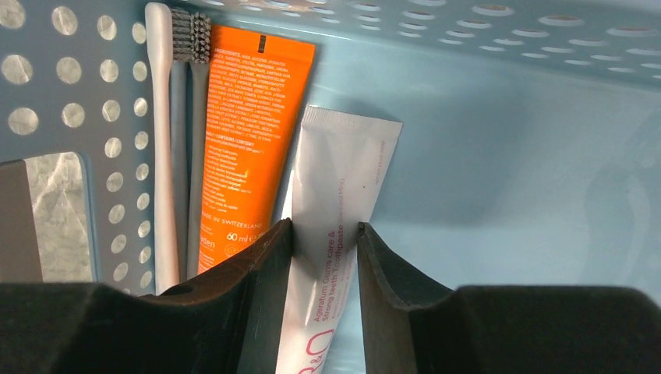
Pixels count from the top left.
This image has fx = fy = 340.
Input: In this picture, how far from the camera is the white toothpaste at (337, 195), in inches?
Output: It's 5.4 in away.
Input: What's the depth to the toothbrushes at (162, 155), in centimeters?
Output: The depth is 14.5 cm.
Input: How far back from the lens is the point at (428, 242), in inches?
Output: Roughly 6.5 in from the viewpoint.
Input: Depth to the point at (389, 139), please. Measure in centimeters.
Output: Approximately 14.7 cm.
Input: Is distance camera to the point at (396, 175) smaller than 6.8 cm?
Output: no
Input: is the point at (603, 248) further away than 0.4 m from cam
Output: no
